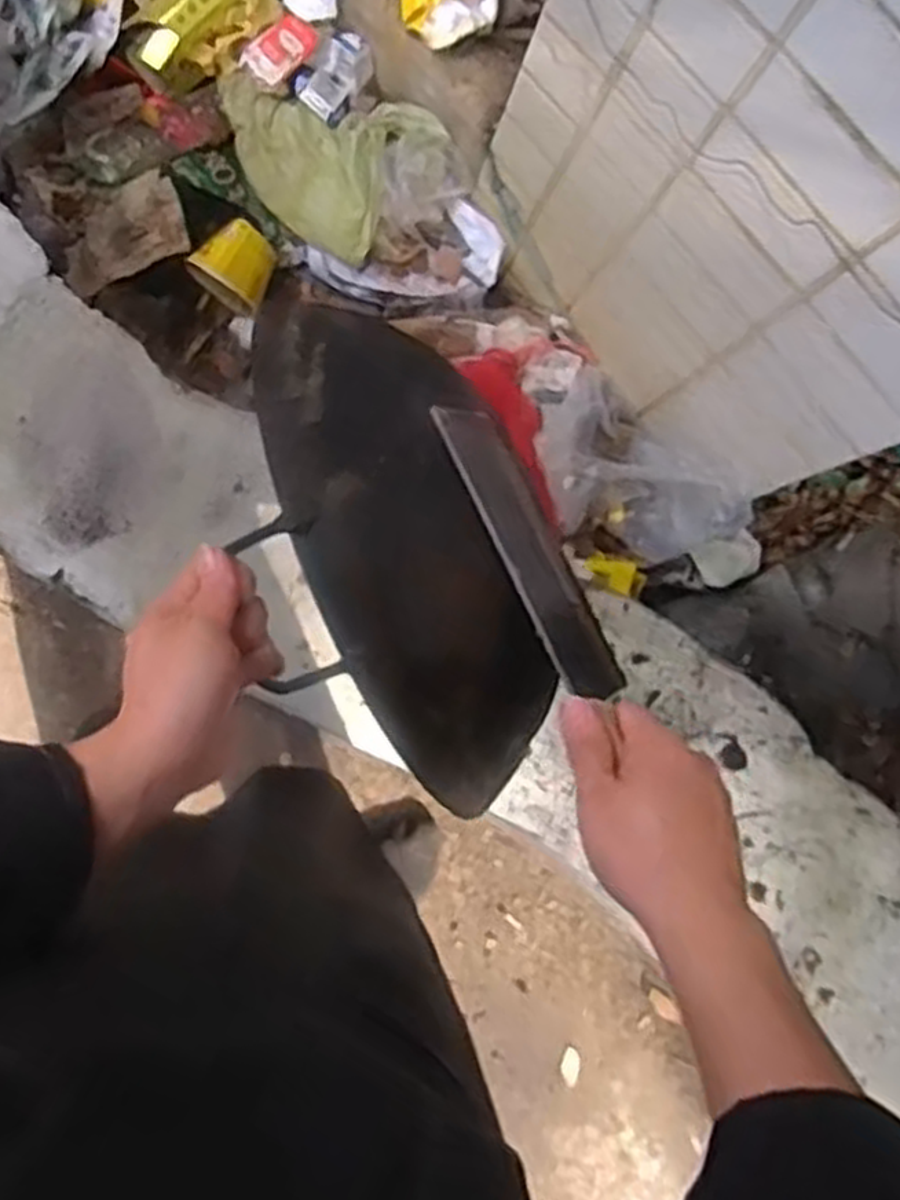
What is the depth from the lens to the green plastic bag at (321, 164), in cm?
160.1
